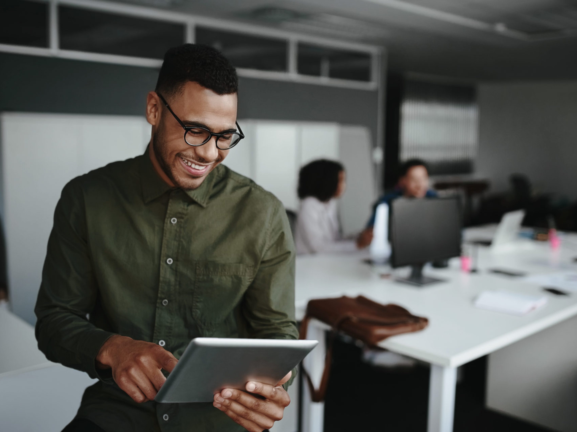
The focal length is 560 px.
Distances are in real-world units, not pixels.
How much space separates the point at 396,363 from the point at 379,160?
4.32 m

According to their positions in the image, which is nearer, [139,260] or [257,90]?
[139,260]

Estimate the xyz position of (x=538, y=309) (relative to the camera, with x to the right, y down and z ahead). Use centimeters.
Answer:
(115, 43, 258)

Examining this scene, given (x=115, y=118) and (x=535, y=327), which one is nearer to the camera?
(x=535, y=327)

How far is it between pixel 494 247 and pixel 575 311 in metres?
1.41

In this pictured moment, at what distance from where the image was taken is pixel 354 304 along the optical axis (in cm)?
237

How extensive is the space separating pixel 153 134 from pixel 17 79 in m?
3.73

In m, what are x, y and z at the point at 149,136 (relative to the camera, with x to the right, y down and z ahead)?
(-0.63, -0.36, 2.51)

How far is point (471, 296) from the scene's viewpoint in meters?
2.77

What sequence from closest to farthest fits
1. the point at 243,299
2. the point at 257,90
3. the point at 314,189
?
the point at 243,299 < the point at 314,189 < the point at 257,90

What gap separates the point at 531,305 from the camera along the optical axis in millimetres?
2537

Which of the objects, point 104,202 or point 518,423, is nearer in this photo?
point 104,202

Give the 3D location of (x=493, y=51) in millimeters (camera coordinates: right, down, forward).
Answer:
(2728, -2199, 7492)

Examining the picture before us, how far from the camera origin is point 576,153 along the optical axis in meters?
11.2

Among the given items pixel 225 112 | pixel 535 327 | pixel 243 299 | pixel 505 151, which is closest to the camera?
pixel 225 112

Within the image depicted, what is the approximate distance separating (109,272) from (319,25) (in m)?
5.06

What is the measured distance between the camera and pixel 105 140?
14.0 feet

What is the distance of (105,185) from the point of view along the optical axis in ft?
4.96

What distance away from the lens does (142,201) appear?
4.99ft

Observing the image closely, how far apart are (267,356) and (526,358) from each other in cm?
252

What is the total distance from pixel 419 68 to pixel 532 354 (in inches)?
285

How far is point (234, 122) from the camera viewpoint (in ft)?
4.62

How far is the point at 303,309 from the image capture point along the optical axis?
258 centimetres
